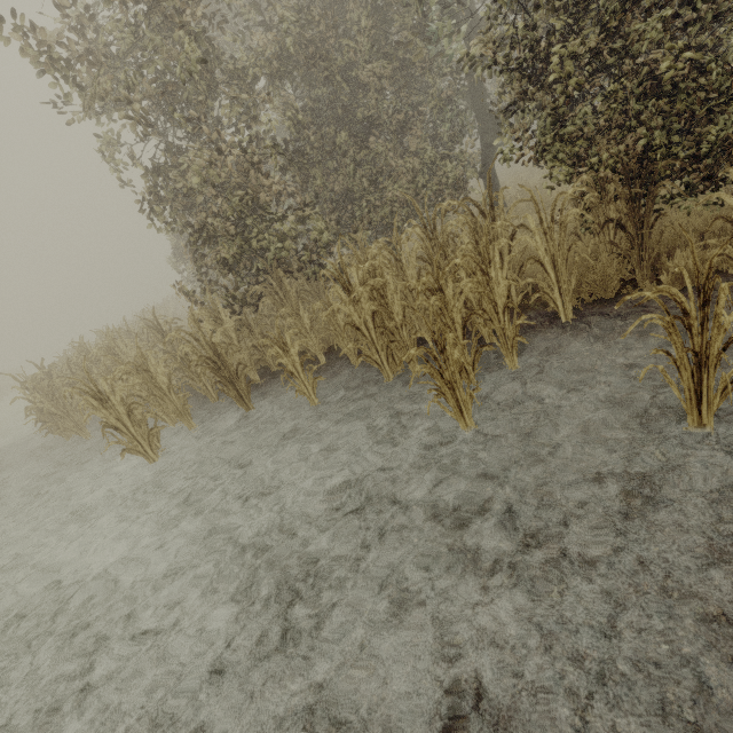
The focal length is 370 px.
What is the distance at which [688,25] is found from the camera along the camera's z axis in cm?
320

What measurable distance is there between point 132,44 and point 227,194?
224 cm

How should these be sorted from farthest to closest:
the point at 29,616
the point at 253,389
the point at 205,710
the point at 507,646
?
the point at 253,389 > the point at 29,616 > the point at 205,710 > the point at 507,646

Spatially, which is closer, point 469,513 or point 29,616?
point 469,513

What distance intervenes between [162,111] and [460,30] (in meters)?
5.69

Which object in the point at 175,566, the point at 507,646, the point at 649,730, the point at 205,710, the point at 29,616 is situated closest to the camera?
the point at 649,730

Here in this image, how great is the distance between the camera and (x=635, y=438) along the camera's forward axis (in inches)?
110

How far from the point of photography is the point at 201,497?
455 cm

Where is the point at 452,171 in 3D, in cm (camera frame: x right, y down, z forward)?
(208, -471, 884)

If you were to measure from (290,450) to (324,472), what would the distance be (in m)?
0.84

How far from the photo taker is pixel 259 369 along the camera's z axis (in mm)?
8125

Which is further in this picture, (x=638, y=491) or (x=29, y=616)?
(x=29, y=616)

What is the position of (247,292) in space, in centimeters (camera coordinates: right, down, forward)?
(-244, -152, 755)

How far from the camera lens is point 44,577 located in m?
4.41

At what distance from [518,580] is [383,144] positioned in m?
8.93

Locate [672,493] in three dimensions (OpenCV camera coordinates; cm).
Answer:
(195, 81, 233)

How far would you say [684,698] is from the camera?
1.58m

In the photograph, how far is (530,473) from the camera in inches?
114

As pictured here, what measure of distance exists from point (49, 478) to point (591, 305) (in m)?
10.2

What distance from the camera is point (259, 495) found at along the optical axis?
4.10 metres

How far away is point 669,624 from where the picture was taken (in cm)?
180

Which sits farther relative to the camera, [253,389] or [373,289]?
[253,389]

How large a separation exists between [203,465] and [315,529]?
107 inches
